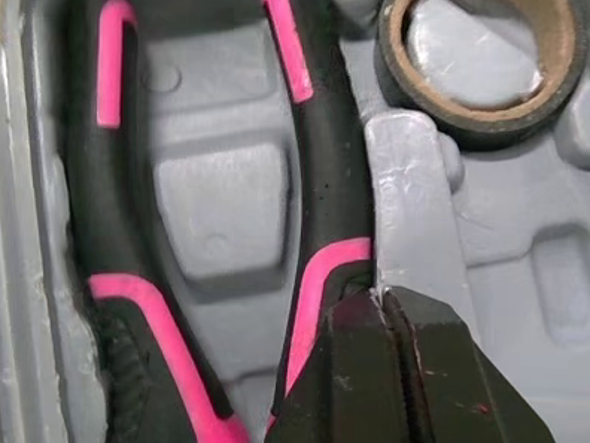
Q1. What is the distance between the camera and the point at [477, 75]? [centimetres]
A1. Approximately 11.8 centimetres

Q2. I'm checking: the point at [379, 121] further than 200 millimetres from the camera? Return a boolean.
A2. False

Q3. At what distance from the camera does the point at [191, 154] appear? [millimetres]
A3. Approximately 119 millimetres

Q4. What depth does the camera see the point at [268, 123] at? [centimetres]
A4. Approximately 12.1 centimetres

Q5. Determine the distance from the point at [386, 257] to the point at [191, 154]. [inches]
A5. Approximately 1.7 inches

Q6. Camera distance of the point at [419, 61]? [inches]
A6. Approximately 4.7 inches

